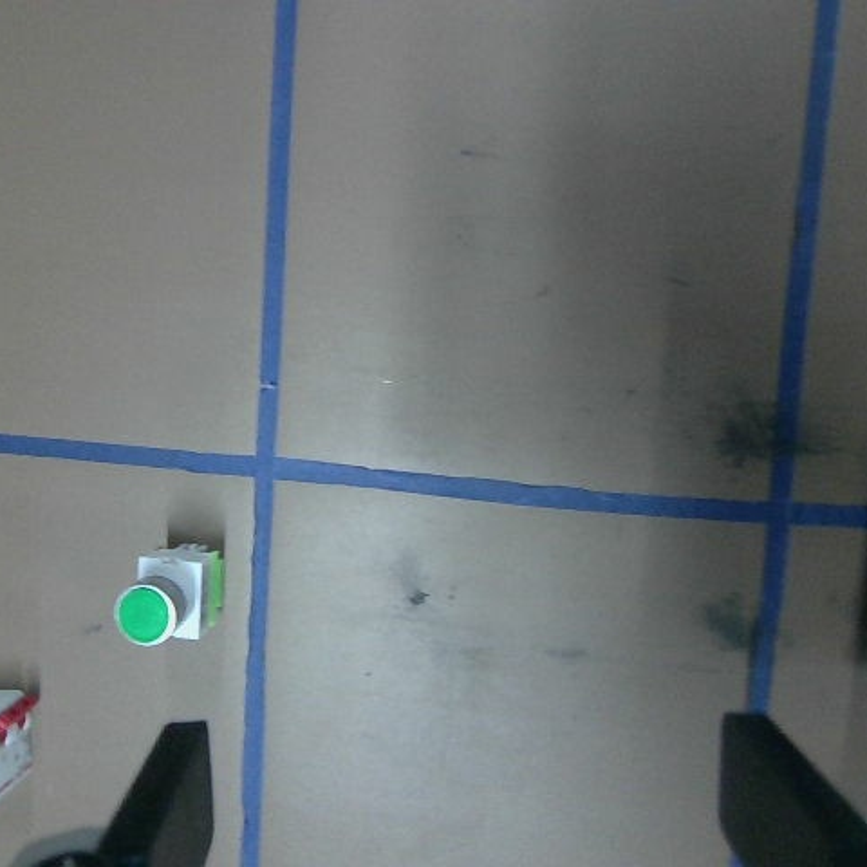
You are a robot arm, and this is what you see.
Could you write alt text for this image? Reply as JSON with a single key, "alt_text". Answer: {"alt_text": "Overhead view of a brownish surface marked with blue tape lines, with a green push button on the left and dark gripper fingers at the bottom."}
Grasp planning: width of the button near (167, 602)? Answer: Approx. 27 mm
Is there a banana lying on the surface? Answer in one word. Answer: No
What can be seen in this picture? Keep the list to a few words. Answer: Green push button, blue tape lines, dark gripper fingers, partly visible red-and-white object
